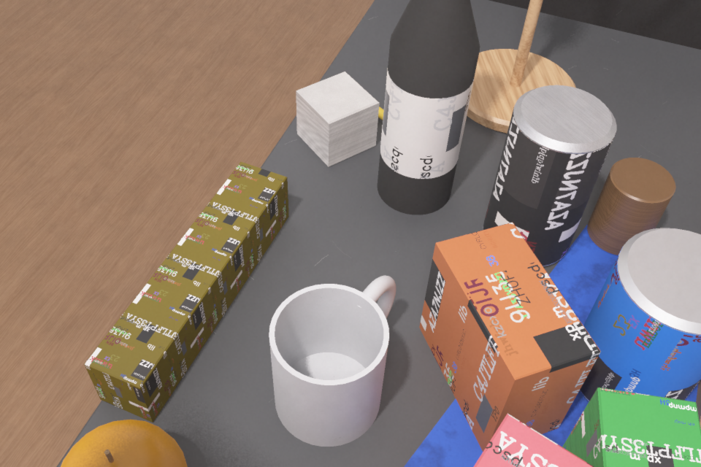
What's the mug's width in meters?
Answer:
About 0.064 m, judging by the image.
i need the depth for the cylinder near [629, 202]
(Unit: meters)
Answer:
0.511 m.
Planning a pinch grasp: is the cylinder near [629, 202] narrower than the 0.09 m finger gap?
Answer:
Yes
Is it the cylinder near [629, 202] or the mug that's larger?
Answer:
I think the mug.
